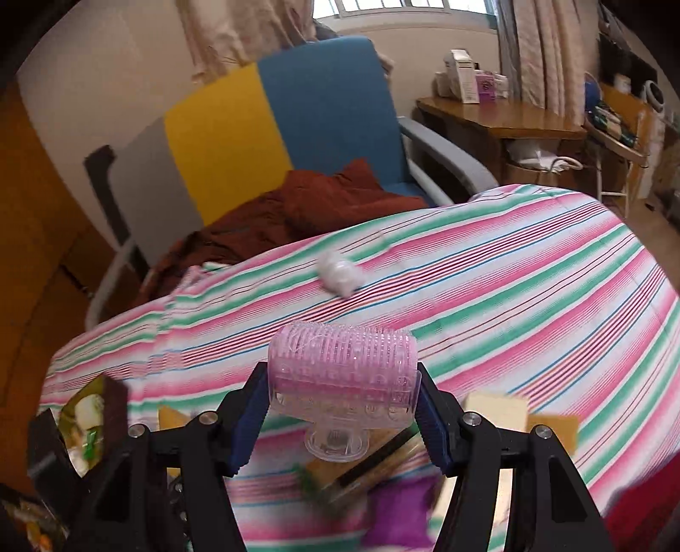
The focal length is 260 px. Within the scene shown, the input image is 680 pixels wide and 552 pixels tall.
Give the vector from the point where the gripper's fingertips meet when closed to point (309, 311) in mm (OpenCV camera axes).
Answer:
(-36, -21, 188)

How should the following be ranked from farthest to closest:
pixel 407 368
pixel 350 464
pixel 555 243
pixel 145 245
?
pixel 145 245, pixel 555 243, pixel 350 464, pixel 407 368

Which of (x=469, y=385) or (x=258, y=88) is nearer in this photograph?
(x=469, y=385)

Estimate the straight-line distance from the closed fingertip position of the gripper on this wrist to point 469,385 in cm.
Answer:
15.6

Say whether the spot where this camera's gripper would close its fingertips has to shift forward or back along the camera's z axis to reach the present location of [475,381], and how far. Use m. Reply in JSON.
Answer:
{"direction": "forward", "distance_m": 0.086}

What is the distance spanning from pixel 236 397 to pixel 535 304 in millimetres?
306

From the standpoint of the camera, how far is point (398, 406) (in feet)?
0.362

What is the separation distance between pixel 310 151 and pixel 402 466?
0.823m

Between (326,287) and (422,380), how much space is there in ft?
0.788

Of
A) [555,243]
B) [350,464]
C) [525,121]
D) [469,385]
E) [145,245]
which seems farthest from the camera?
[145,245]

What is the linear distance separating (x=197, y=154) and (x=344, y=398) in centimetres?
91.4

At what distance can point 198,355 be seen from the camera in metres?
0.318

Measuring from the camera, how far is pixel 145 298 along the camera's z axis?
60.1 cm

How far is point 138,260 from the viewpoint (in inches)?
38.07

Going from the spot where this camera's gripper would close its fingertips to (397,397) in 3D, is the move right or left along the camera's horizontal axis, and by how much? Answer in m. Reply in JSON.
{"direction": "right", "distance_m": 0.025}

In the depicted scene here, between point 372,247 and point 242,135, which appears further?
point 242,135

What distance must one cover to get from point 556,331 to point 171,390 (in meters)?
0.477

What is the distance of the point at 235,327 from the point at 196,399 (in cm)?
11.2

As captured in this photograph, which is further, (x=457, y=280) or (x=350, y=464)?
(x=457, y=280)

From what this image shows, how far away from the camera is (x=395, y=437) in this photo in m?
0.189

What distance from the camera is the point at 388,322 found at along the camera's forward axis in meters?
0.281

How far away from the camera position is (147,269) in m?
1.003

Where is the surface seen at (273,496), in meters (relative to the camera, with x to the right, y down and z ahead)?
(-0.062, 0.188, 0.190)

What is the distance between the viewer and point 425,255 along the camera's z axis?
0.321 m

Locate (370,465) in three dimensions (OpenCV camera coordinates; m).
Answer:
(0.025, 0.135, 0.179)

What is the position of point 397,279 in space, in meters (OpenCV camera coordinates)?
(0.070, -0.022, 0.310)

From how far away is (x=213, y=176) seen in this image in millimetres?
740
